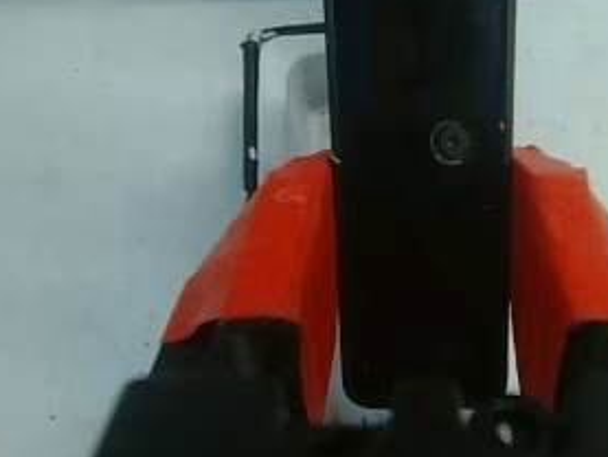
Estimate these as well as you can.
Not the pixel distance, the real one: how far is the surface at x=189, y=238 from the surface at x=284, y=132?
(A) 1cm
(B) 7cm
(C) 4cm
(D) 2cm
C
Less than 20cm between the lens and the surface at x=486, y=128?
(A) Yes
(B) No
A
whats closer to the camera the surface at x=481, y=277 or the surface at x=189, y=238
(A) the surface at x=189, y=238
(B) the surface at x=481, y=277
B
